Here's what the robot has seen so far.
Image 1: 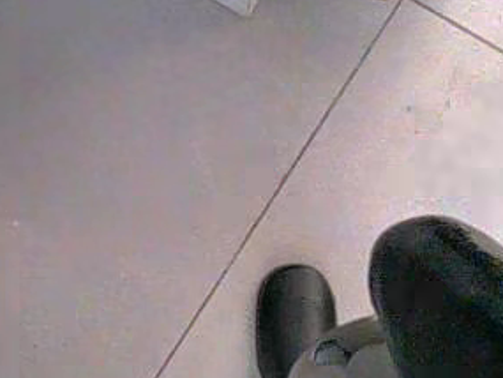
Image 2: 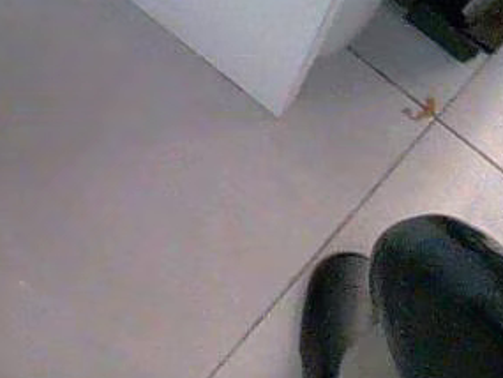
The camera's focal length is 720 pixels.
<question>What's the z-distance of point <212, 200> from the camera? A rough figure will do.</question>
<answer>Approx. 65 cm</answer>
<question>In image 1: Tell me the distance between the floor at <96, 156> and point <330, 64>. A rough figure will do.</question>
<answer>Approx. 22 cm</answer>
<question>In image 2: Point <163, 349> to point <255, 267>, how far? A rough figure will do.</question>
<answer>Approx. 11 cm</answer>
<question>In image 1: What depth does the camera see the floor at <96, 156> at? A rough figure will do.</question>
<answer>Approx. 64 cm</answer>
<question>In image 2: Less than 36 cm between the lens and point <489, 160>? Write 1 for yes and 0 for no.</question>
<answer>0</answer>
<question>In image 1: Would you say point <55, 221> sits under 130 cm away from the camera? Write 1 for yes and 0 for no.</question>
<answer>1</answer>
